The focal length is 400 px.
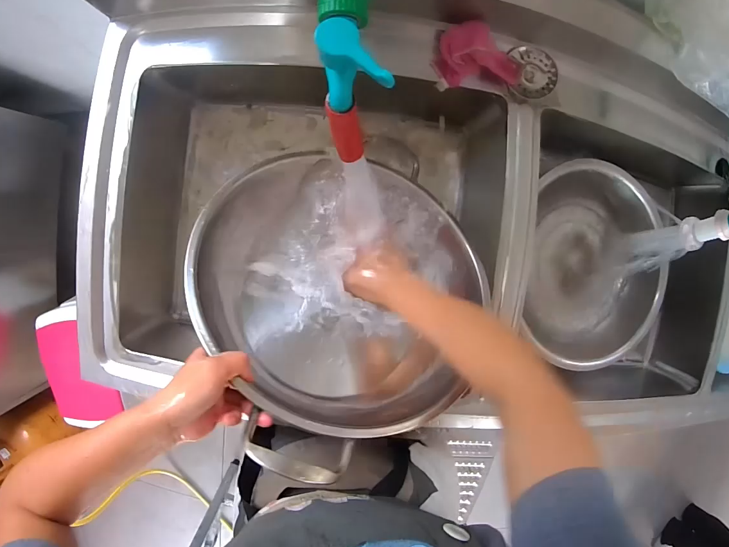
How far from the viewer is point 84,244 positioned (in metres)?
0.45

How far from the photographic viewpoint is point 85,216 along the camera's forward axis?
0.44 meters

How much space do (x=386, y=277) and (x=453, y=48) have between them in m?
0.29

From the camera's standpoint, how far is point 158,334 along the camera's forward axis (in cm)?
50.0

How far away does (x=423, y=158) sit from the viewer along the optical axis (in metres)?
0.65

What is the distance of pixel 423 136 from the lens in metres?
0.64

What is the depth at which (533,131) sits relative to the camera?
46.9 centimetres

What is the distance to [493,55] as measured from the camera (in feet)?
1.38

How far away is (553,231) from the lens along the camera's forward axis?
0.68 meters

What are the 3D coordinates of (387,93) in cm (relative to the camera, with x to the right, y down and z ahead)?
(4.6, -29.5, 60.6)

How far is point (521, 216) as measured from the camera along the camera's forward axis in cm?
48.7

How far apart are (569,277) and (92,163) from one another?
32.46 inches

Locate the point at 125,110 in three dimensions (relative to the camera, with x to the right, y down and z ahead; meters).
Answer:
(-0.319, -0.227, 0.433)

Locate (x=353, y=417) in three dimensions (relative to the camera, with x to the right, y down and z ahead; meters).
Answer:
(-0.009, 0.154, 0.406)
